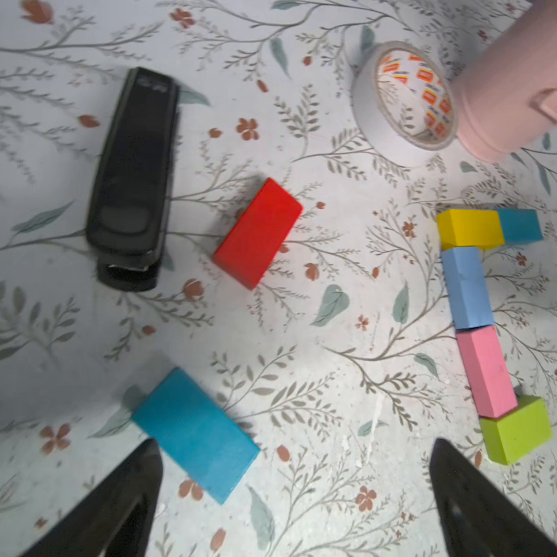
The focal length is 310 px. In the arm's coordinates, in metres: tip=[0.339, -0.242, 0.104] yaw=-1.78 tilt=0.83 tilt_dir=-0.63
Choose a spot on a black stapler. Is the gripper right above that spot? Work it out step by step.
Black stapler: at (132, 182)
Where the gripper would land: (236, 421)
Gap right in the picture: about -0.058 m
Gap up in the picture: about 0.096 m
Picture right, in the arm's axes = (cos(yaw), sin(yaw)) = (cos(-1.78), sin(-1.78)) = (-0.208, -0.978)
Picture up, in the arm's axes = (-sin(yaw), cos(yaw)) = (0.978, -0.208)
Move = gap right * picture right + gap up * picture up = -0.058 * (-0.208, -0.978) + 0.096 * (0.978, -0.208) = (0.106, 0.037) m
New position = tip + move = (0.339, -0.242) + (0.106, 0.037) = (0.445, -0.205) m
Distance to move = sqrt(0.106^2 + 0.037^2) = 0.112 m
Lined up (within 0.02 m)? 0.112 >= 0.02, so no
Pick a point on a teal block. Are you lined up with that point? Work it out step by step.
Teal block: at (200, 437)
Where the gripper would land: (236, 421)
Gap right in the picture: about -0.017 m
Gap up in the picture: about -0.006 m
Picture right, in the arm's axes = (cos(yaw), sin(yaw)) = (cos(-1.78), sin(-1.78)) = (-0.208, -0.978)
Picture up, in the arm's axes = (-sin(yaw), cos(yaw)) = (0.978, -0.208)
Move = gap right * picture right + gap up * picture up = -0.017 * (-0.208, -0.978) + (-0.006) * (0.978, -0.208) = (-0.002, 0.018) m
New position = tip + move = (0.339, -0.242) + (-0.002, 0.018) = (0.337, -0.224) m
Distance to move = sqrt((-0.002)^2 + 0.018^2) = 0.018 m
Lined up (within 0.02 m)? 0.018 < 0.02, so yes
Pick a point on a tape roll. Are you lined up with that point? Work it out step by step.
Tape roll: at (402, 97)
Where the gripper would land: (236, 421)
Gap right in the picture: about 0.141 m
Gap up in the picture: about 0.246 m
Picture right, in the arm's axes = (cos(yaw), sin(yaw)) = (cos(-1.78), sin(-1.78)) = (-0.208, -0.978)
Picture up, in the arm's axes = (-sin(yaw), cos(yaw)) = (0.978, -0.208)
Move = gap right * picture right + gap up * picture up = 0.141 * (-0.208, -0.978) + 0.246 * (0.978, -0.208) = (0.211, -0.189) m
New position = tip + move = (0.339, -0.242) + (0.211, -0.189) = (0.550, -0.431) m
Distance to move = sqrt(0.211^2 + (-0.189)^2) = 0.283 m
Lined up (within 0.02 m)? 0.283 >= 0.02, so no
